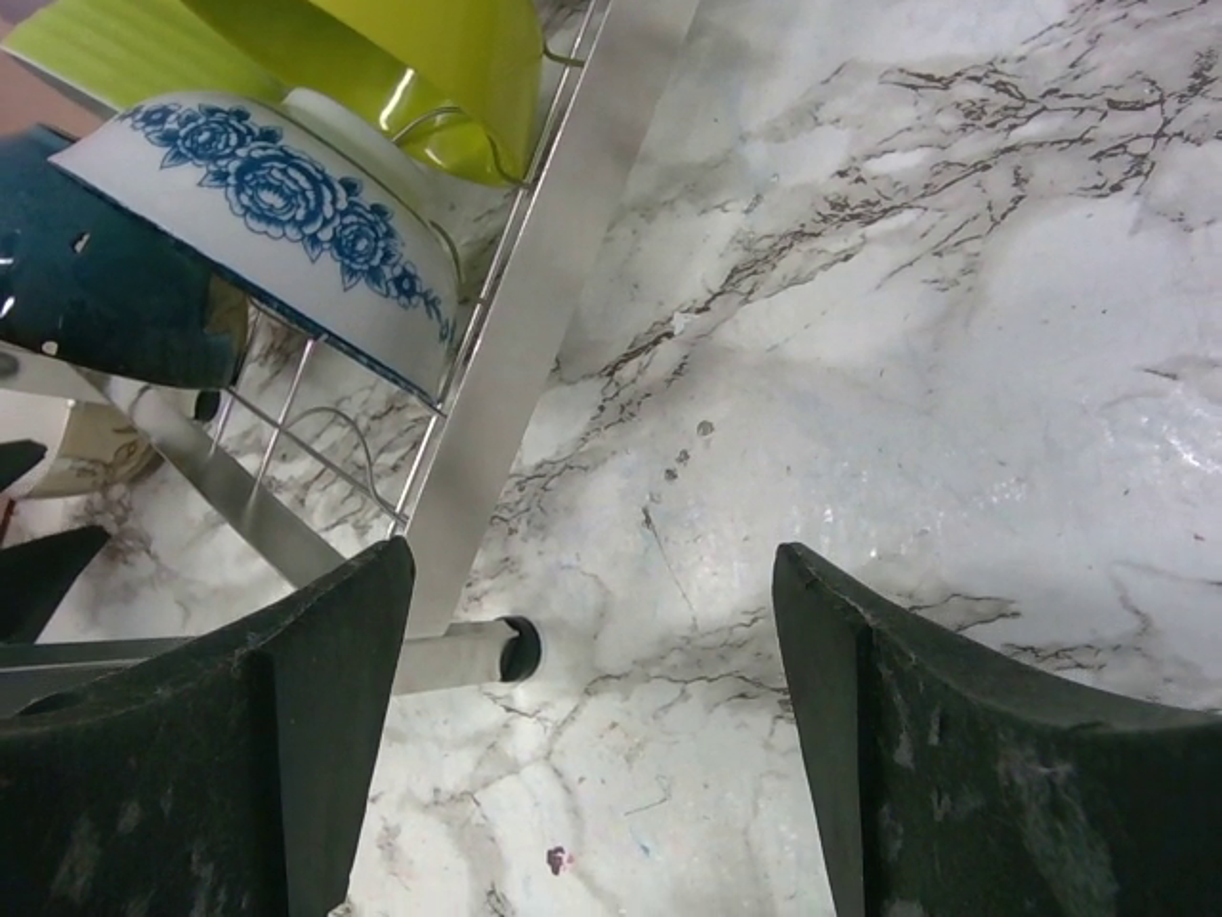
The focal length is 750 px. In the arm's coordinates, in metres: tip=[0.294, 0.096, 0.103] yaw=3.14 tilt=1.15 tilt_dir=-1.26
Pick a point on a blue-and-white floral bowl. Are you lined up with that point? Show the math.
Blue-and-white floral bowl: pixel (291, 218)
Going straight down, the gripper lands at: (774, 574)
Gap right in the image: about -0.065 m
Gap up in the image: about 0.083 m
Image right, in the arm's axes = (cos(yaw), sin(yaw)) = (cos(3.14), sin(3.14)) = (-1.000, 0.002)
Image up, in the arm's axes = (-sin(yaw), cos(yaw)) = (-0.002, -1.000)
Move = gap right * image right + gap up * image up = -0.065 * (-1.000, 0.002) + 0.083 * (-0.002, -1.000) = (0.065, -0.083) m
New position = tip + move = (0.294, 0.096) + (0.065, -0.083) = (0.359, 0.013) m
Distance to move = sqrt(0.065^2 + (-0.083)^2) = 0.105 m
Lined up (within 0.02 m)? 0.105 >= 0.02, so no
